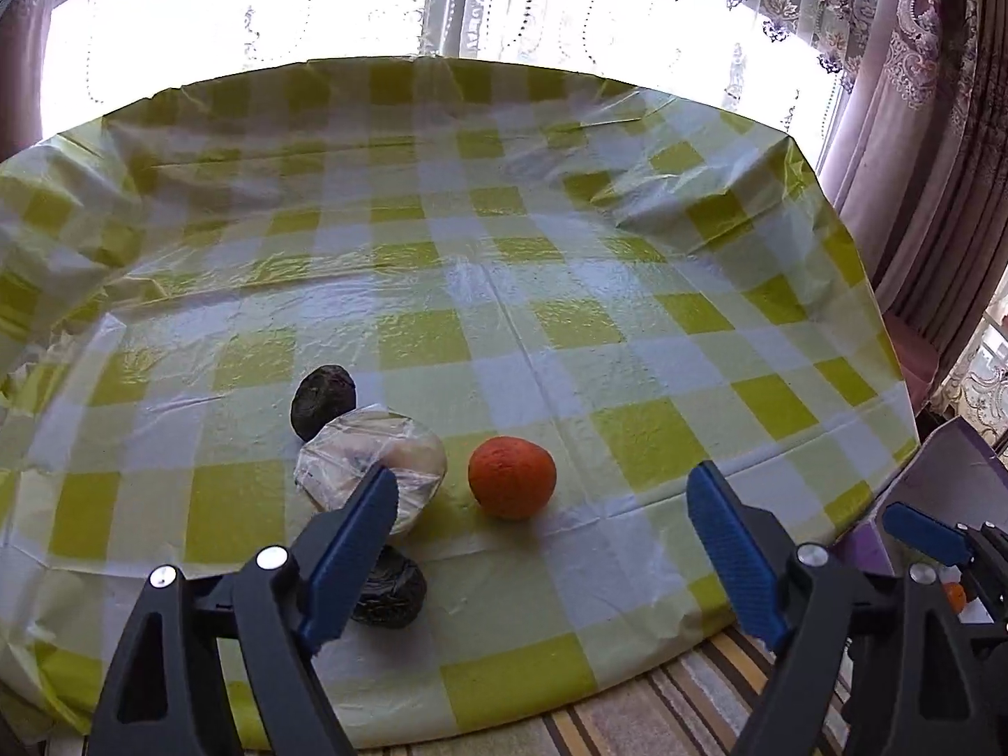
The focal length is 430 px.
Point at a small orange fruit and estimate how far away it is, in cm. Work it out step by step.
Pixel: (512, 476)
Endpoints: (468, 464), (552, 492)
Size in the image = √((552 − 468)² + (492 − 464)²) = 89 px
Real size ≈ 3.8 cm
Depth = focal length × real size / size in the image = 430 × 3.8 / 89 = 18.4 cm
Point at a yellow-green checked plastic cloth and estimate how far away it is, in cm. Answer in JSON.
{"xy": [613, 274], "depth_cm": 37.9}
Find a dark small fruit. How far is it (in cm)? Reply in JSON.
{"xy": [326, 394], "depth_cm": 18.5}
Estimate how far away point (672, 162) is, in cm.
46.6
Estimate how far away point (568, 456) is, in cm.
22.0
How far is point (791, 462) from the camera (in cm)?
23.7
